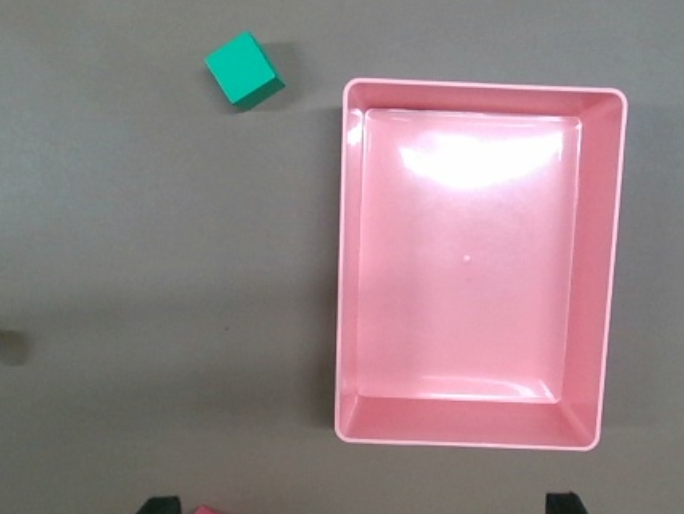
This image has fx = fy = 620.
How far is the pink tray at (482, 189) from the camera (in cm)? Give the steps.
True size ~ 32.9 cm
Opposite edges: (471, 444), (486, 85)
Apparent size = sqrt((486 - 471)**2 + (444 - 85)**2) = 359 px
Depth = focal length * true size / apparent size = 620 * 32.9 / 359 = 56.8 cm
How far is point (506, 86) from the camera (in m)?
0.526
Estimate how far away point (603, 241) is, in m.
0.575
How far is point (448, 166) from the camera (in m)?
0.626
